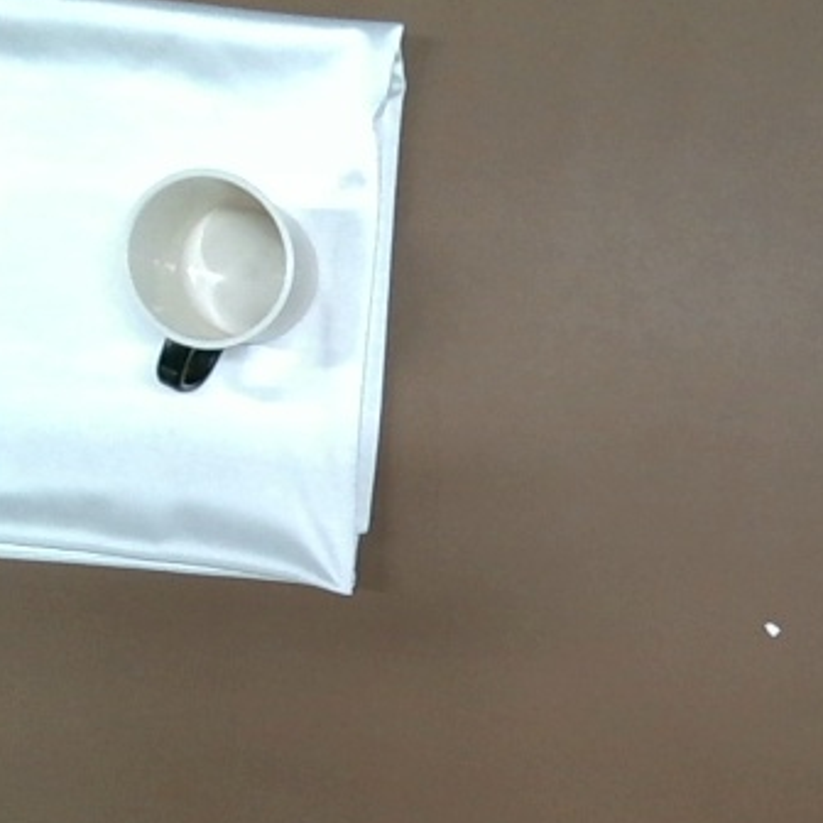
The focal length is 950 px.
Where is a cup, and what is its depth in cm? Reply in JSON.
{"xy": [211, 251], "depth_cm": 58.9}
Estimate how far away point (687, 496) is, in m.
0.63
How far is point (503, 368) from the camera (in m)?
0.61
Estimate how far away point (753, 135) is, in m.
0.58
